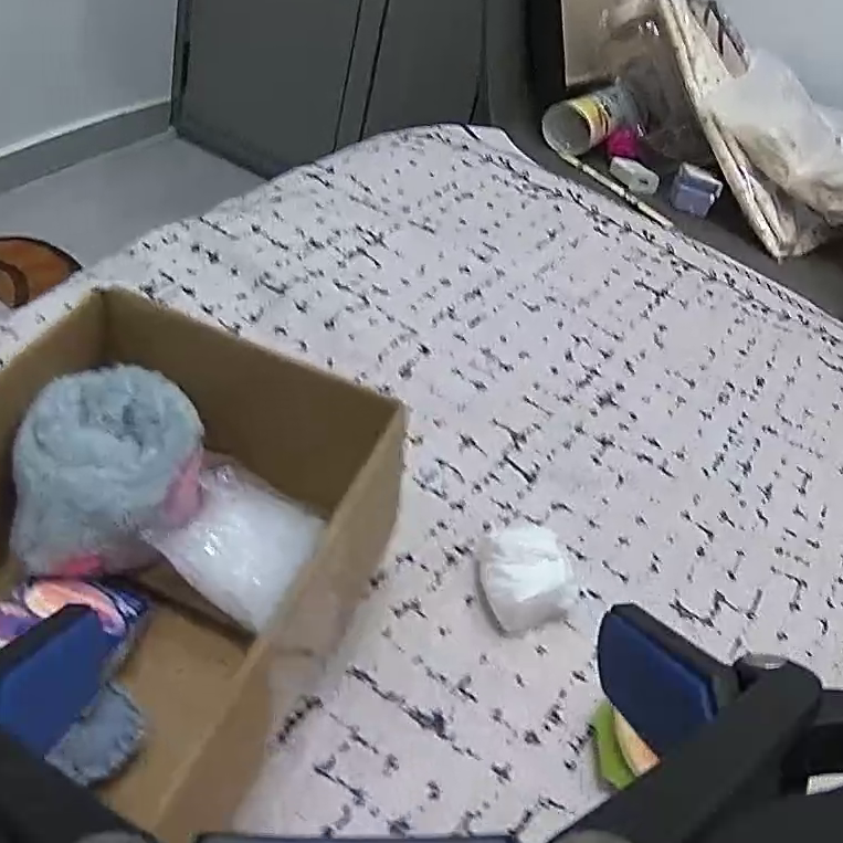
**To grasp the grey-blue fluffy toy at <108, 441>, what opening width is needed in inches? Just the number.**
3.0

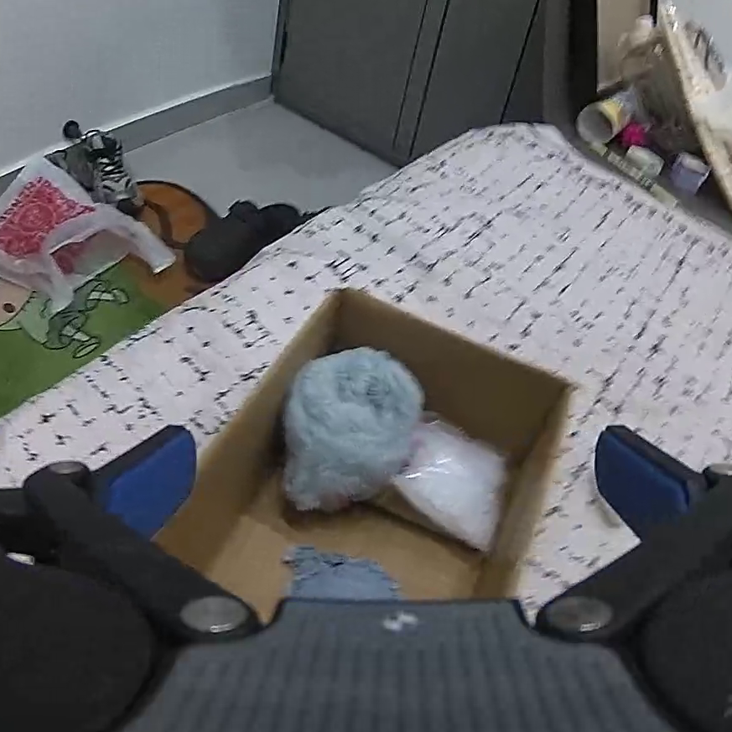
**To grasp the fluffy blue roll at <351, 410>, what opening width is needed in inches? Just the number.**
2.7

